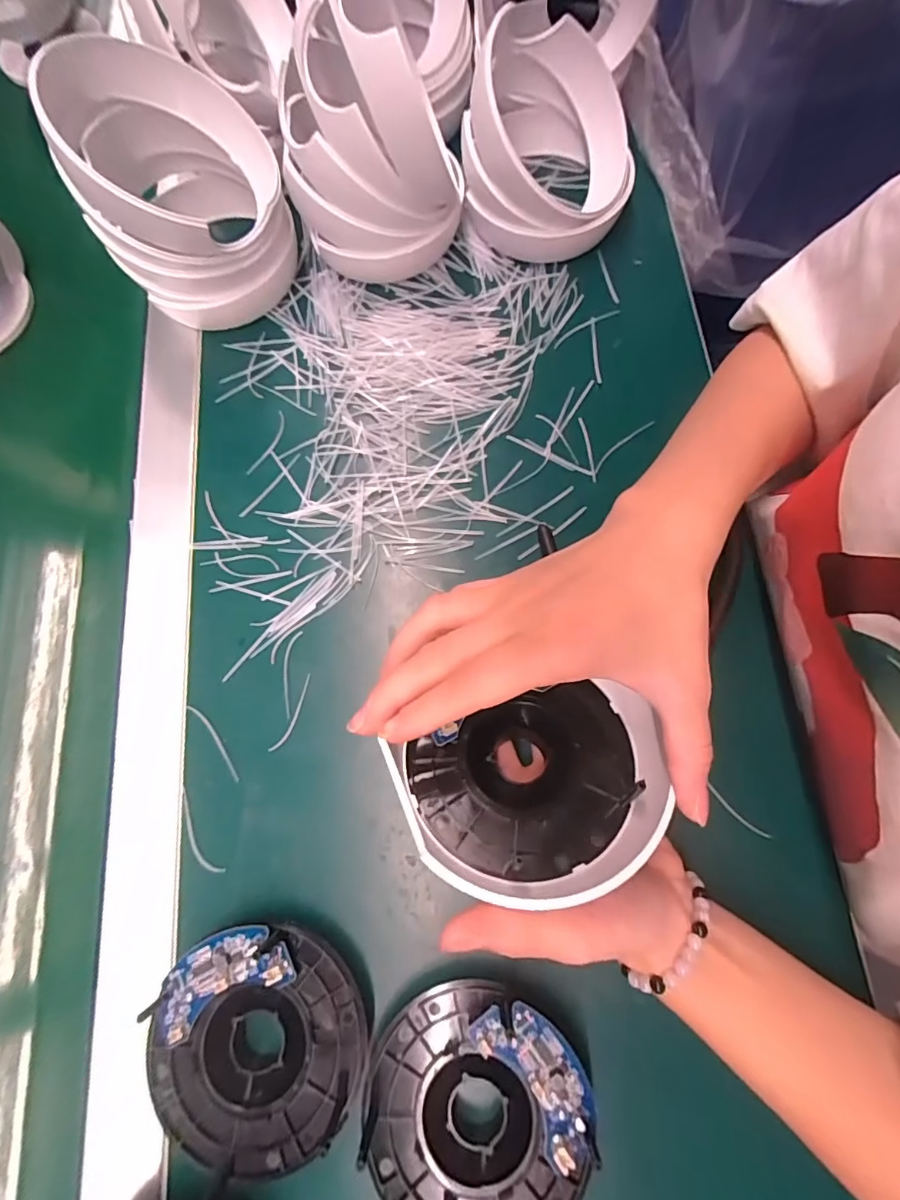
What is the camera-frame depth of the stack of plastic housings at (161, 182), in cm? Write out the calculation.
Edge pixels: (67, 35), (257, 319)
True span across the line of sight: about 21.5 cm
Apparent span = sqrt((257 - 67)^2 + (319 - 35)^2) = 342 px
Focal length: about 500 px
Distance from the camera = focal length * true span / apparent span = 500 * 21.5 / 342 = 31.4 cm
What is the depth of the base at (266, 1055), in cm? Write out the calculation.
Edge pixels: (252, 924), (252, 1181)
True span across the line of sight: about 12.0 cm
Apparent span = 1181 - 924 = 257 px
Distance from the camera = focal length * true span / apparent span = 500 * 12.0 / 257 = 23.3 cm
